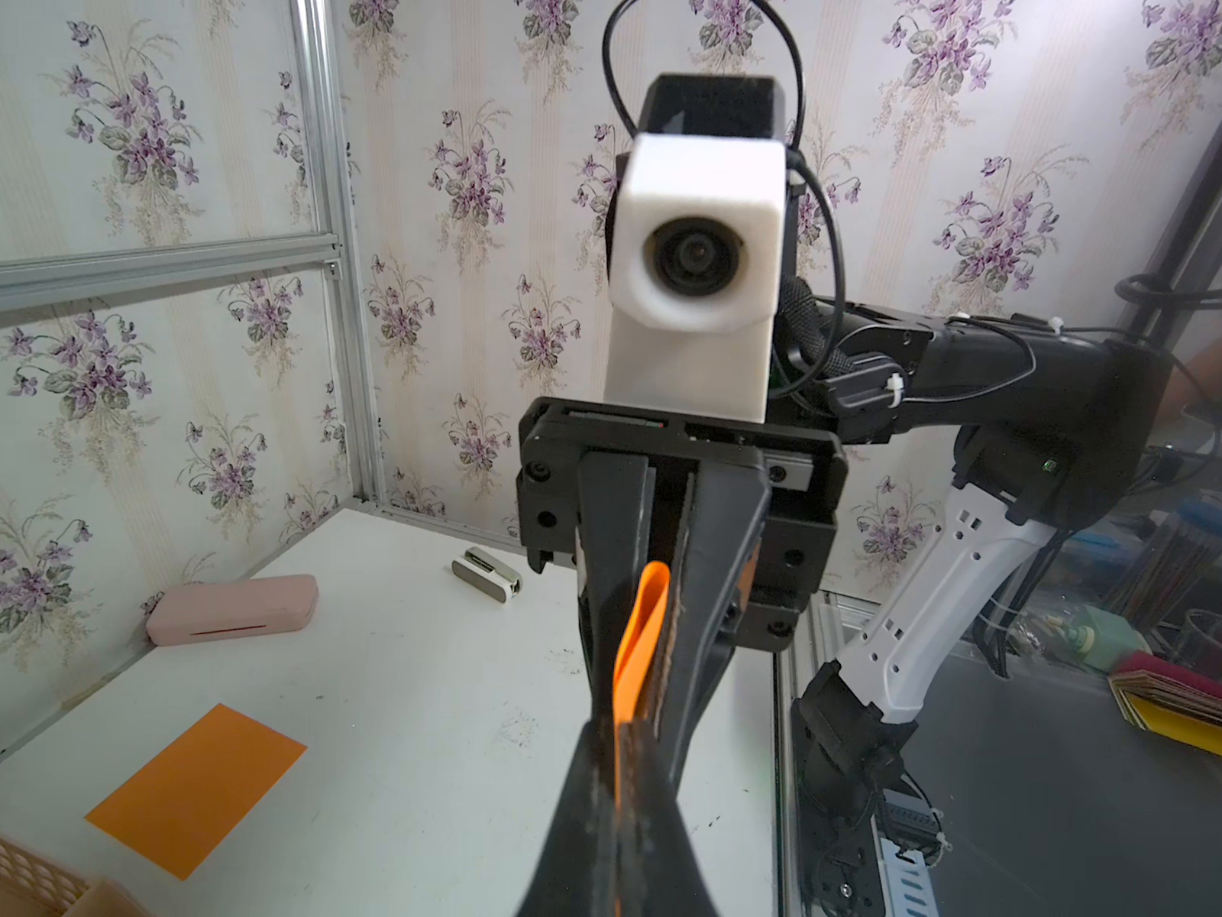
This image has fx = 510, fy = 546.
would the pink case be more than 20 cm across
Return a boolean.
Answer:
False
Q: distance between the paper at (646,627) and the pink case at (234,610)? [cm]
Answer:
71.5 cm
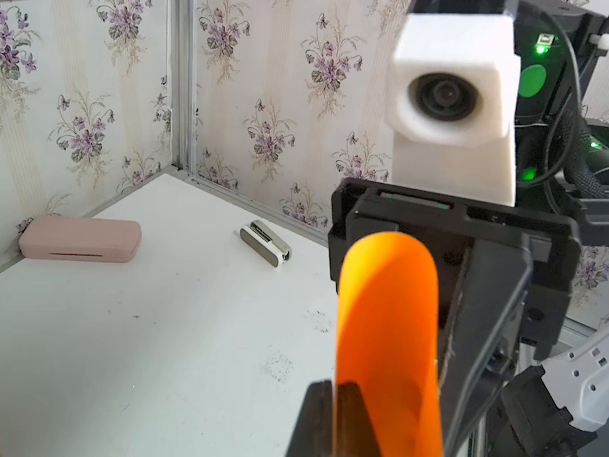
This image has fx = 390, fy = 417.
Q: distance between the small stapler at (265,242) and the pink case at (80,239)? [cm]
Answer:
29.6 cm
